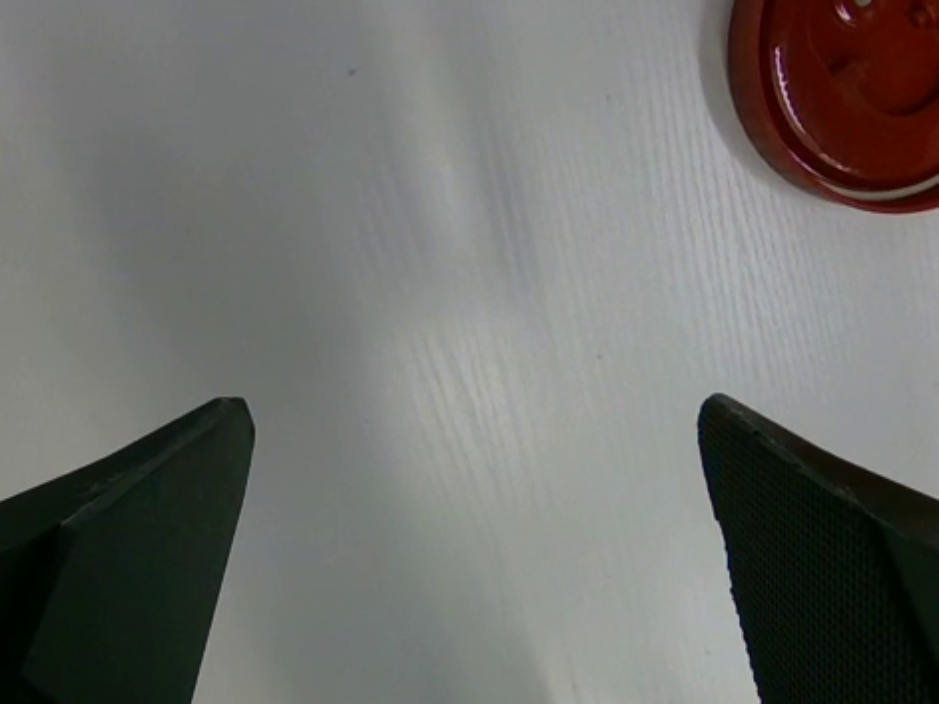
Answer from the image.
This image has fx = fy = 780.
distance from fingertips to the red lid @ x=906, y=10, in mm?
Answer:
228
